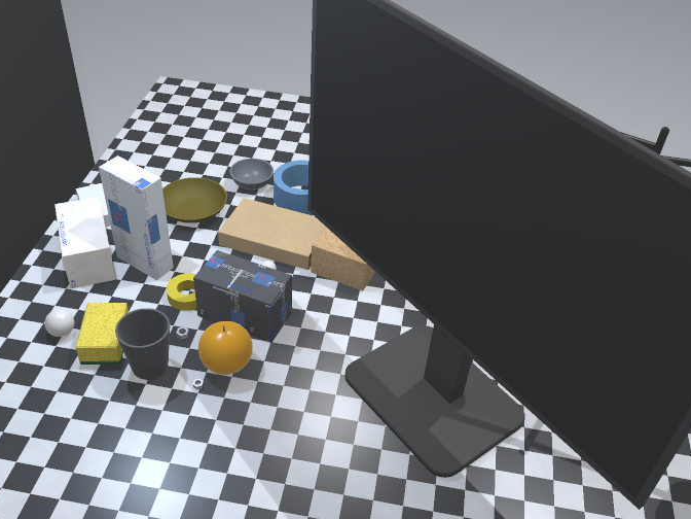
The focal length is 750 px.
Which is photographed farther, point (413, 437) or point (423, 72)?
point (413, 437)

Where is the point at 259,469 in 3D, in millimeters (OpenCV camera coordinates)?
(-109, 267, 957)

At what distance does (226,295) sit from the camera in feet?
3.56

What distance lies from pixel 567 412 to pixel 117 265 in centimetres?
74.6

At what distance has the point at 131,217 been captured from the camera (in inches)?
44.72

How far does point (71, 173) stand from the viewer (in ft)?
5.81

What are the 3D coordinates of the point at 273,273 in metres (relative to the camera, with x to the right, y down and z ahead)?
(-0.107, 0.020, 1.104)

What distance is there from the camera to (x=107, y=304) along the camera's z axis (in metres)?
1.10

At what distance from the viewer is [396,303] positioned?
1.19 m

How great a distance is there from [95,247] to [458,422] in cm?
59.9

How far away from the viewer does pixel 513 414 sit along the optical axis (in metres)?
1.03

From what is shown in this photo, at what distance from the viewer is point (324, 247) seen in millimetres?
1186

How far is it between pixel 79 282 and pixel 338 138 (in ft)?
1.60

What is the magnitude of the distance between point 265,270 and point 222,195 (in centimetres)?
27.9

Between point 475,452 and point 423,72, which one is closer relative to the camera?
point 423,72

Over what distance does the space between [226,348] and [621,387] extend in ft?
1.69

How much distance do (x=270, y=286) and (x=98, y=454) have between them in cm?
32.0

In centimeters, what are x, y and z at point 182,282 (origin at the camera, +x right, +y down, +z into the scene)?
(-25.5, 3.6, 117.4)

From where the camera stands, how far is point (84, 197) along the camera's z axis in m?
1.30

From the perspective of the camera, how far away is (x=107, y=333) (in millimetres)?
1061
